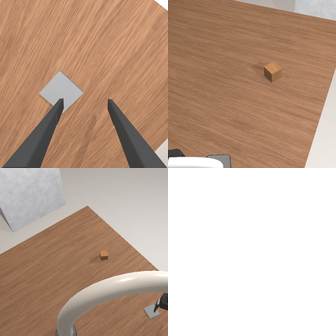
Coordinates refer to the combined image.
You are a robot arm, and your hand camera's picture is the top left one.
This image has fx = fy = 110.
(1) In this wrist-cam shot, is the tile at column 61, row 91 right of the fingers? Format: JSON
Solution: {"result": false}
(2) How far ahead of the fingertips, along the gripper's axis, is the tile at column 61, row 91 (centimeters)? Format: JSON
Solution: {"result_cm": 2.6}
